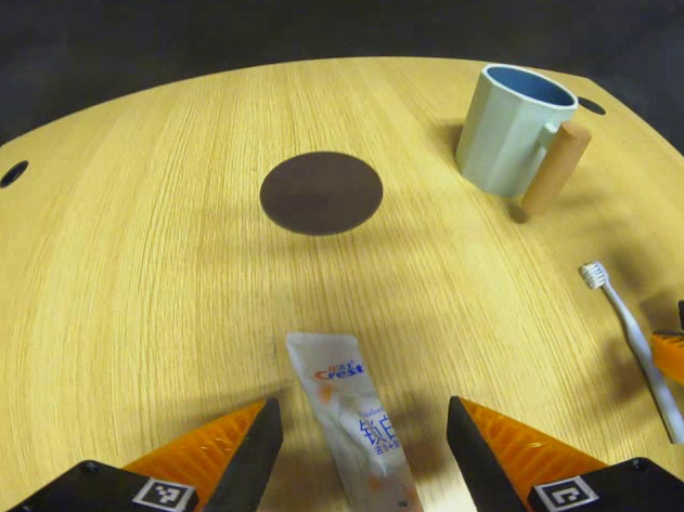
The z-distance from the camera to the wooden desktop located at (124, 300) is 7 inches.
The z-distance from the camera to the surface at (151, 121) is 11 inches.
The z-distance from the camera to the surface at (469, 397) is 6 inches.
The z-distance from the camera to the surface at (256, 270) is 7 inches.
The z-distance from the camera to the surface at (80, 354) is 6 inches.
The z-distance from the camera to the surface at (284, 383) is 6 inches.
